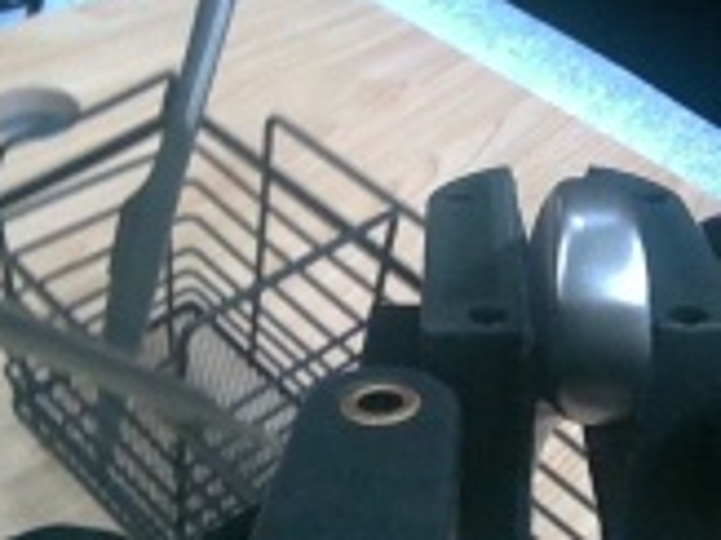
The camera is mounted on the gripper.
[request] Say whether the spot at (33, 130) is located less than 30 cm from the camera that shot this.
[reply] no
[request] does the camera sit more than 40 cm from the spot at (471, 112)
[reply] yes
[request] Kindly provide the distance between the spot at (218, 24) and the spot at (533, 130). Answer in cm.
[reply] approx. 29.7 cm
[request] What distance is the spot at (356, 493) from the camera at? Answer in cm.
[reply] approx. 6.3 cm
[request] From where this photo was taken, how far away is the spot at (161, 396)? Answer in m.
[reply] approx. 0.224 m
